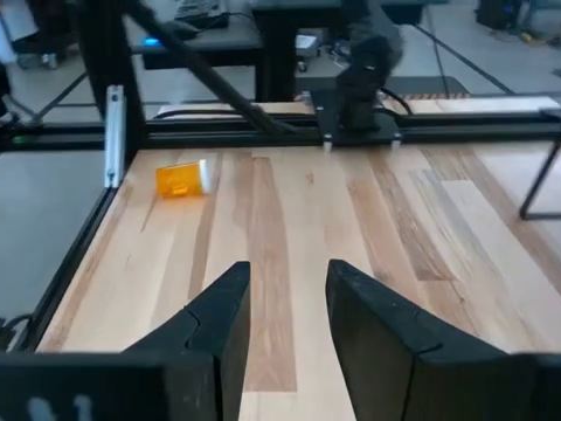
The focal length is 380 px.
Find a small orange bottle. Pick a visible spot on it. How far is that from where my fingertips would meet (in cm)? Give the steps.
Where the fingertips would meet: at (290, 276), depth ~ 10.9 cm
Small orange bottle: at (182, 180), depth ~ 50.3 cm
Ahead = object depth - fingertip depth = 50.3 - 10.9 = 39.4 cm
Right of the fingertips ~ -10.4 cm
Down from the fingertips ~ -6.0 cm
Straight-line distance = sqrt(ahead**2 + right**2 + down**2) = sqrt(39.4**2 + (-10.4)**2 + (-6.0)**2) = 41.2 cm
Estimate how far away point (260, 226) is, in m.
0.46
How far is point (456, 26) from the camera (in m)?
4.16
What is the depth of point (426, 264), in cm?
40.4
